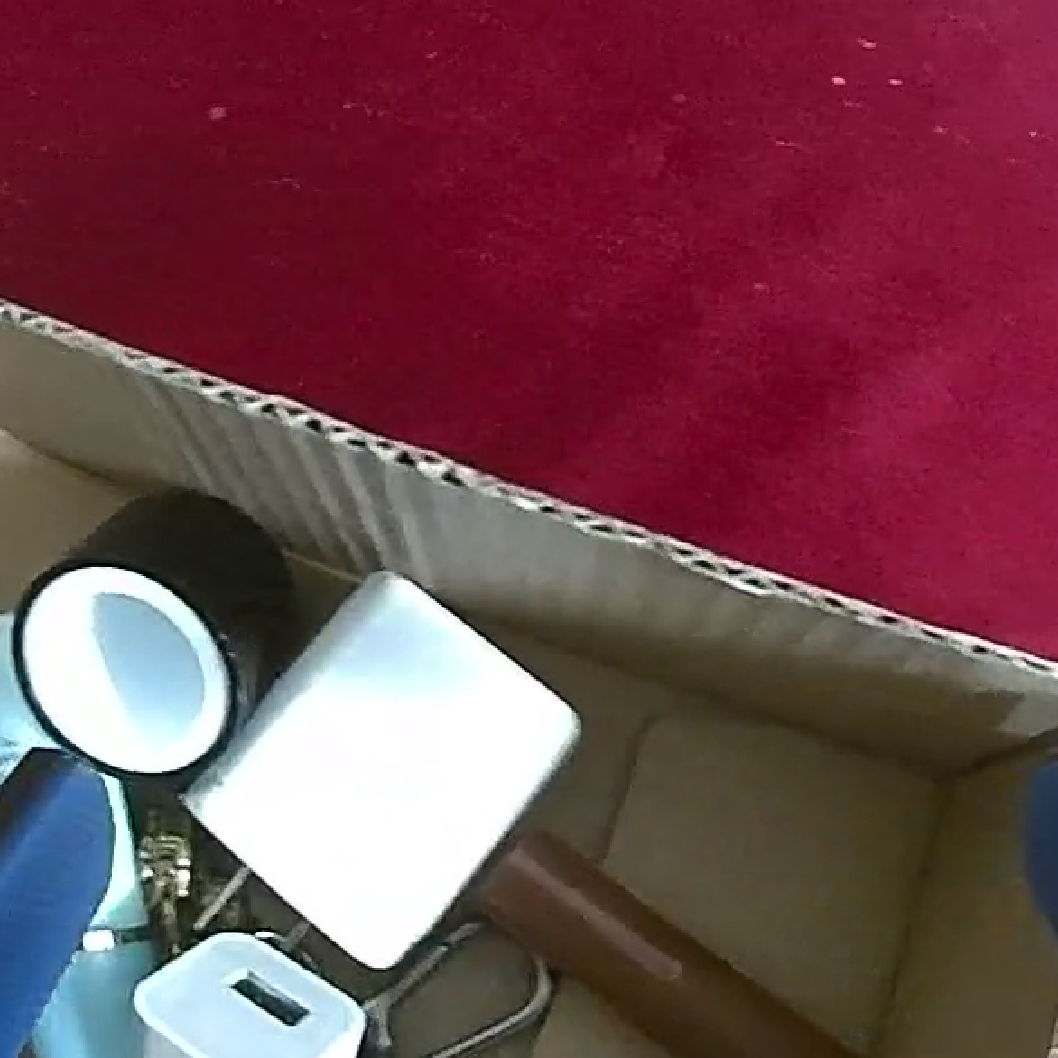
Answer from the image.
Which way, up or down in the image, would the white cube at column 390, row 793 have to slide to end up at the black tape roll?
up
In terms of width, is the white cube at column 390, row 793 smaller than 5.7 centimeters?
yes
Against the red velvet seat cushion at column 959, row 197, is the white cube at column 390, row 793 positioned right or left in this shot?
left
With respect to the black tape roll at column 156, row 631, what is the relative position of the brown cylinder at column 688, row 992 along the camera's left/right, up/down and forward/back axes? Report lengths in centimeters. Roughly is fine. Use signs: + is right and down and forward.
8, 6, 0
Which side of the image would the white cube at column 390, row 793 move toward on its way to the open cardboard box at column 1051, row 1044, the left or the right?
right
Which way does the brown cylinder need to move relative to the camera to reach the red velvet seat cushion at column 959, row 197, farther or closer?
farther
